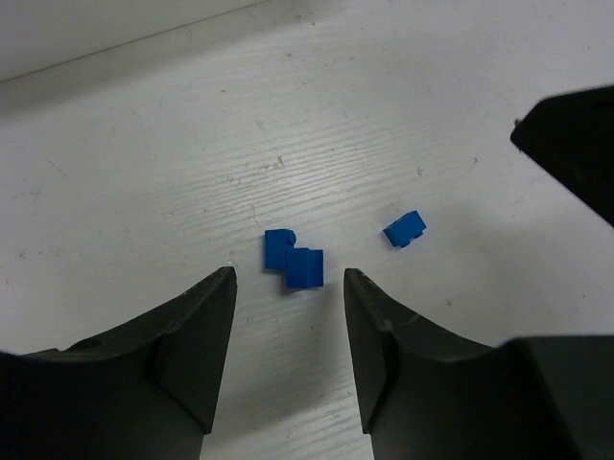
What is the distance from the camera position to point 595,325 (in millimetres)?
193

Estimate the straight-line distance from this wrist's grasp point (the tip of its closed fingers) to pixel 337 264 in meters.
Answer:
0.024

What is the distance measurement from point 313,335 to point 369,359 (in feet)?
0.225

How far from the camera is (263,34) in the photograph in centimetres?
17.0

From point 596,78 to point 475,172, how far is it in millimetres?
105

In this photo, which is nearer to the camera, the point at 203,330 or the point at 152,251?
the point at 203,330

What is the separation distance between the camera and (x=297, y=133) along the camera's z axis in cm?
16.8

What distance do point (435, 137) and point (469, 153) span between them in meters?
0.020

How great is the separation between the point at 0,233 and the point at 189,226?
6.7 centimetres

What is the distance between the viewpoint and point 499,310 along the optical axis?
18.1cm

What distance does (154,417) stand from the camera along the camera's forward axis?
7.1cm

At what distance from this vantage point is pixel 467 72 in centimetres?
19.4

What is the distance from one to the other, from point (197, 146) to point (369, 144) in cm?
7.8

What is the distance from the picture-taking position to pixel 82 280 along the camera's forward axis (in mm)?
141

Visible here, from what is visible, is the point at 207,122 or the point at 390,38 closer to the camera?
the point at 207,122

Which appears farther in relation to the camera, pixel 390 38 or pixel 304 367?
pixel 390 38

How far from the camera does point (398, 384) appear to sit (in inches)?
2.62

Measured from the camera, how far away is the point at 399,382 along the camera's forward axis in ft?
0.215

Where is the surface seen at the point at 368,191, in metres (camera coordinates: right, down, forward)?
(0.027, -0.020, 0.173)

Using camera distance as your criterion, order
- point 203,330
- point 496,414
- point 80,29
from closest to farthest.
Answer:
1. point 496,414
2. point 203,330
3. point 80,29

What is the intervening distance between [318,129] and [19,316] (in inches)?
5.46

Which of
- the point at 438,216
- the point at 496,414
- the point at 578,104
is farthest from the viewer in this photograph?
the point at 438,216

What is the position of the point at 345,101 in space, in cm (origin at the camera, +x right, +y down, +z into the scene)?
(1.7, -6.3, 17.6)

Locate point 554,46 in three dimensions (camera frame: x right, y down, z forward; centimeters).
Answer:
(13.9, -10.7, 21.0)

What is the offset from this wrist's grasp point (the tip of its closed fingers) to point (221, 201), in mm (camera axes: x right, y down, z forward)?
(-31, -30, 7)

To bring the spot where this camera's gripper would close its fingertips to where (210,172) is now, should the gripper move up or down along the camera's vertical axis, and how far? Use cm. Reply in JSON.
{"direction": "up", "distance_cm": 4.3}

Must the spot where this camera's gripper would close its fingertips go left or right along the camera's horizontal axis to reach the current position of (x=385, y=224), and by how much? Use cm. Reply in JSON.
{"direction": "right", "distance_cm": 4.1}
